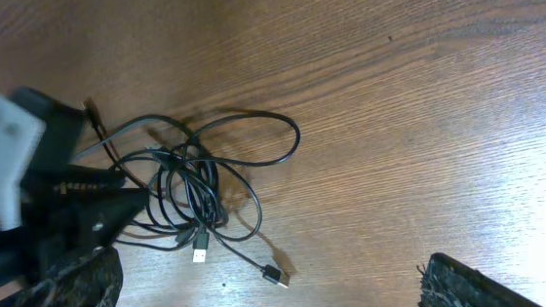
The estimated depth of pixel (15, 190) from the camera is 17.9 cm.
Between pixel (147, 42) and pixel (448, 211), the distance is 29.9 cm.
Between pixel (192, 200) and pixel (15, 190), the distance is 15.9 cm.
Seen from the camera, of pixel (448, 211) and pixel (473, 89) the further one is pixel (448, 211).
